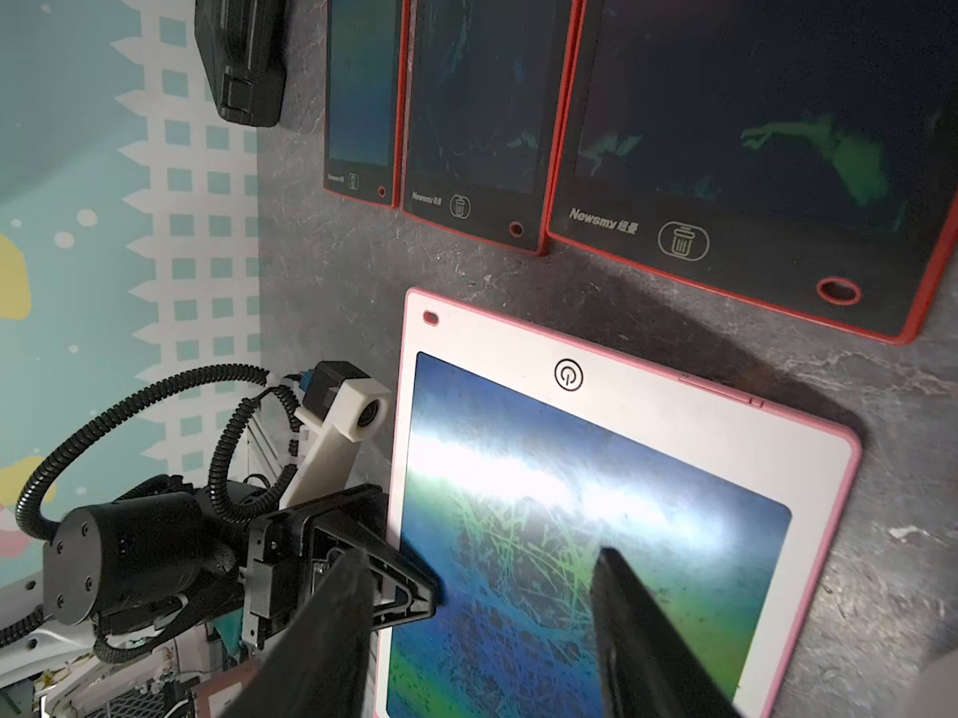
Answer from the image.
For alignment with the pink-framed writing tablet @ 589,532, would you move the gripper left or right? Right.
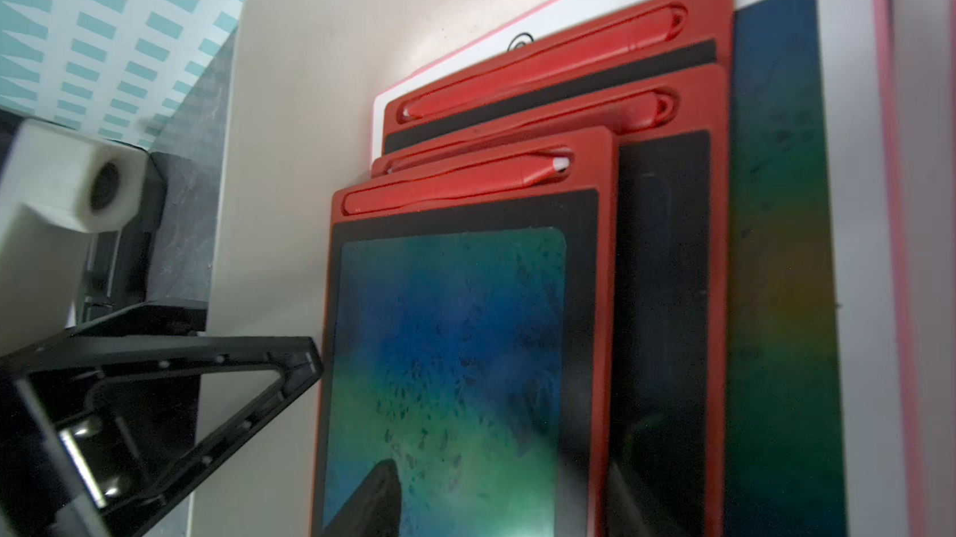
For alignment with the top writing tablet @ 450,367, would you move the gripper left or right? Left.
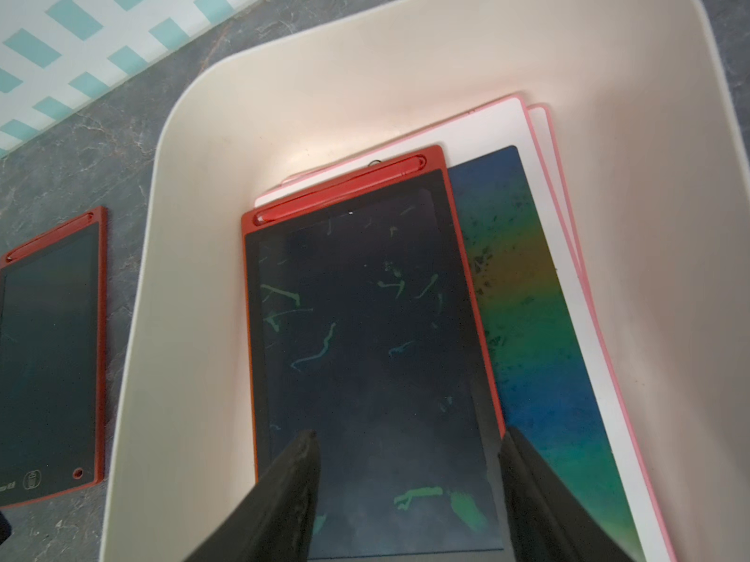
For alignment with the top tablet @ 373,343, would you move the gripper left or right? Left.
